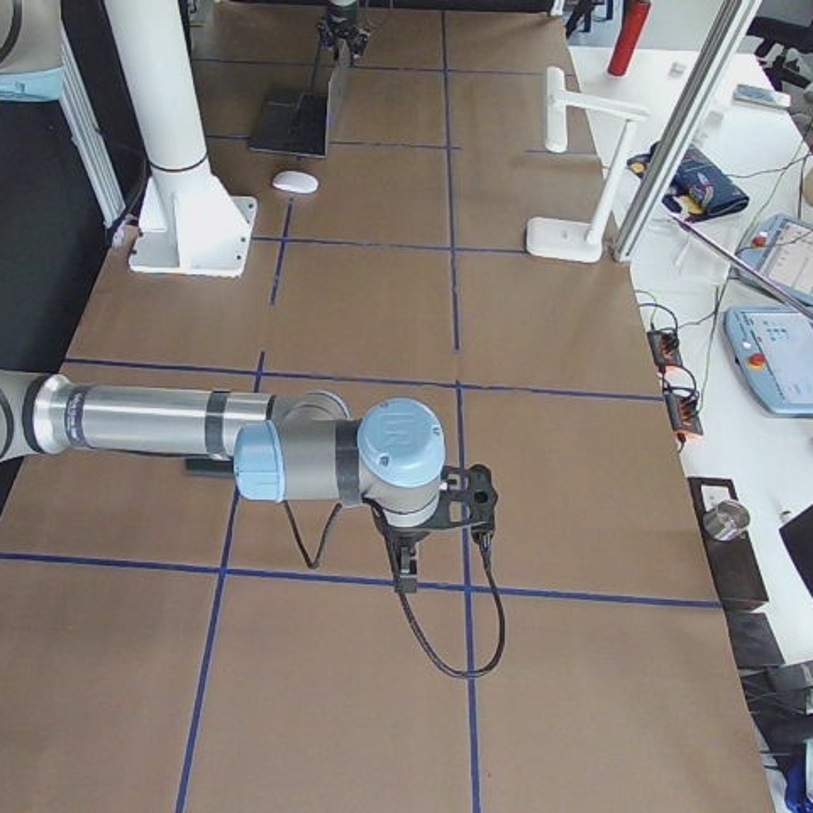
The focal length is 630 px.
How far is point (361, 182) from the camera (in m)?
1.625
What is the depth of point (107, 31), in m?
1.086
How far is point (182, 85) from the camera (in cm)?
114.9
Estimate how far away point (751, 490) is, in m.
1.227
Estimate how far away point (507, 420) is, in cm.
119.4
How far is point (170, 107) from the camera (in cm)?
116.7
